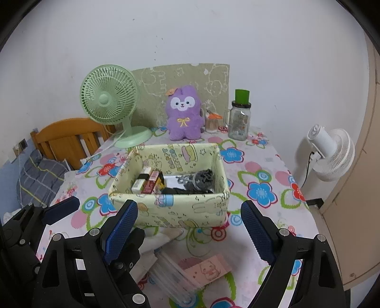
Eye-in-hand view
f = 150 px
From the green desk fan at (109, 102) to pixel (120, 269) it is 45 cm.
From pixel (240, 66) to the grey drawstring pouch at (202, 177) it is 50 cm.
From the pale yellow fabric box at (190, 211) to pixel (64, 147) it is 102 cm.
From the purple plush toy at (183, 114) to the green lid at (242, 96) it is 22 cm.
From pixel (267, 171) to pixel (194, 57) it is 50 cm.
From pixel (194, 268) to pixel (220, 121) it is 51 cm.
